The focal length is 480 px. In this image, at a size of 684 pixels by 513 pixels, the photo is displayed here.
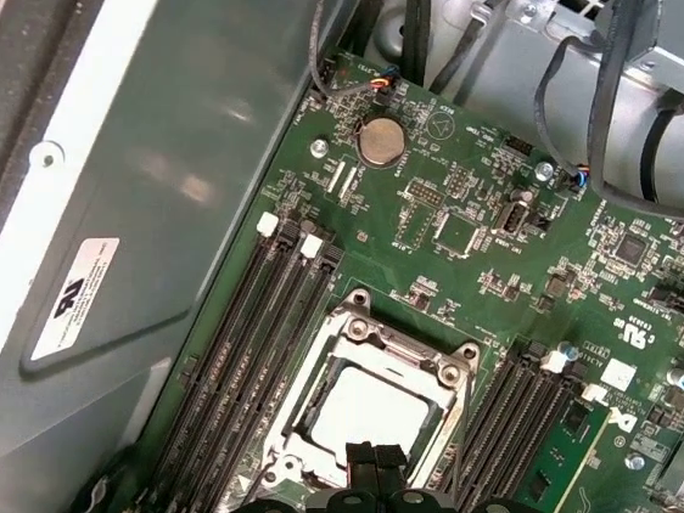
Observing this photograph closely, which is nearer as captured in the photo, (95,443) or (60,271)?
(60,271)

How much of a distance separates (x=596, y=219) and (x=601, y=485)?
4.90 inches

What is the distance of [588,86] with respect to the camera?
0.227 metres

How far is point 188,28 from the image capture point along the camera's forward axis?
10.4 centimetres

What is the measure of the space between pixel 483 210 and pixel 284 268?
0.093 metres

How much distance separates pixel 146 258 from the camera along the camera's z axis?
0.141 m

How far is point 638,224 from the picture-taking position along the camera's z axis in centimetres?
21.5

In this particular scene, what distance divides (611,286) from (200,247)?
0.180 m

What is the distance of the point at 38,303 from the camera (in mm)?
97

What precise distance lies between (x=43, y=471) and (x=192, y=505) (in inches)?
3.56

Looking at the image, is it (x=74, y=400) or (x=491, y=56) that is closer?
(x=74, y=400)

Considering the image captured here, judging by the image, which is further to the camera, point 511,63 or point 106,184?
point 511,63

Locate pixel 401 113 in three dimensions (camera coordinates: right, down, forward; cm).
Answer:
(2.6, -6.4, 21.7)

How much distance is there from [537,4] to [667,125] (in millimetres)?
81

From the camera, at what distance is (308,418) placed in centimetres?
21.7

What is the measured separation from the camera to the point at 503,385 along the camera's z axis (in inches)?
8.40

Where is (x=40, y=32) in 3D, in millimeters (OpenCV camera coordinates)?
(-42, -32, 69)

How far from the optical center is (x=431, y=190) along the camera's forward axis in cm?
21.7

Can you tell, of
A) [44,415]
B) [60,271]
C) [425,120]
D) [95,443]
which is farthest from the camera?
[425,120]

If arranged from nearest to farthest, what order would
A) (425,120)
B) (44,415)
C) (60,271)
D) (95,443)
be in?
(60,271) < (44,415) < (95,443) < (425,120)

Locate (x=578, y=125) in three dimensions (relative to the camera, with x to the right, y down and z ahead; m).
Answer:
(0.112, -0.062, 0.228)

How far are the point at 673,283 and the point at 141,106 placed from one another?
228mm

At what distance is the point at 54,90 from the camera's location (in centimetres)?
7.0
